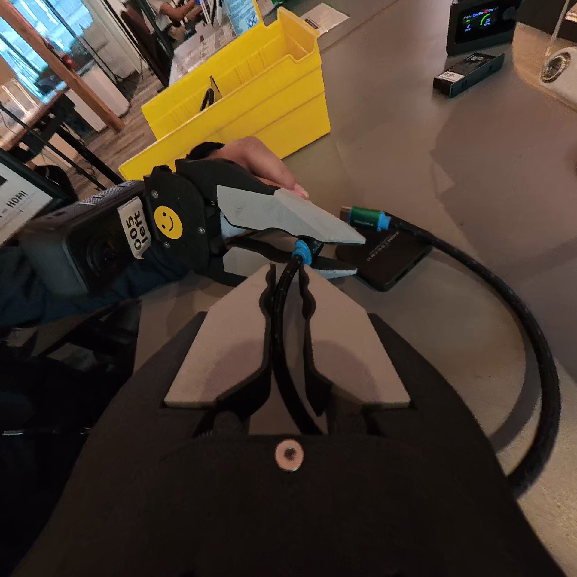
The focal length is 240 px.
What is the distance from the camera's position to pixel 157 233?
0.196 meters

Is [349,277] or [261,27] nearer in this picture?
[349,277]

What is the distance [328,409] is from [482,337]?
144 millimetres

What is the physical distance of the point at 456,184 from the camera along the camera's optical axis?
221mm

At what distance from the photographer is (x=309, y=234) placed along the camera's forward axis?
154 millimetres

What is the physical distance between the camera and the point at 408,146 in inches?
10.55

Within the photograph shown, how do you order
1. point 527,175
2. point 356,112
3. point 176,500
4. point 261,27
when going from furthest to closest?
1. point 261,27
2. point 356,112
3. point 527,175
4. point 176,500

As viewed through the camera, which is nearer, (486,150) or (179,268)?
(486,150)

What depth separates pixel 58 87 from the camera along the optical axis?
230.9 cm

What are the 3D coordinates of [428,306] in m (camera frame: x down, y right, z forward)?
(0.013, 0.105, 0.181)

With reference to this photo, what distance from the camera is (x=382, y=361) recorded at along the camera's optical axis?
0.075m

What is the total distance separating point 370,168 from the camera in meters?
0.276

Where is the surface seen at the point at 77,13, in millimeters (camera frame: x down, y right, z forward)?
(-5011, -3830, 4405)

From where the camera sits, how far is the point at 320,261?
17.0 cm

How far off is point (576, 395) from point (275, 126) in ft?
1.202

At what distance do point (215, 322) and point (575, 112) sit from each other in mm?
341

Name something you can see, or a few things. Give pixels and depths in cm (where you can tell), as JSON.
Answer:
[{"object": "worktop", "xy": [437, 150], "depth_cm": 25.0}, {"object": "yellow bin", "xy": [237, 103], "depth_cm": 28.1}, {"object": "black switch", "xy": [382, 259], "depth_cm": 20.1}, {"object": "black cable", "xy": [281, 299]}]

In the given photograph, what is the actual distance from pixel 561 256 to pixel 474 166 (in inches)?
4.30
